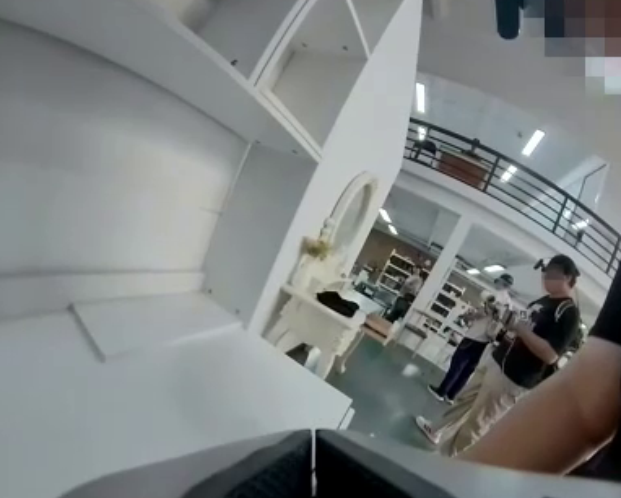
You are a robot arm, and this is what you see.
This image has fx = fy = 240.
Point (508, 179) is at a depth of 12.3 ft.
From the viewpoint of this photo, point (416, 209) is 15.3 ft away.
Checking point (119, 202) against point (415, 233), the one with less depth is point (119, 202).
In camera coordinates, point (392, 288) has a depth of 15.7 ft.
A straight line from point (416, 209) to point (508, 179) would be 5.7 ft long.
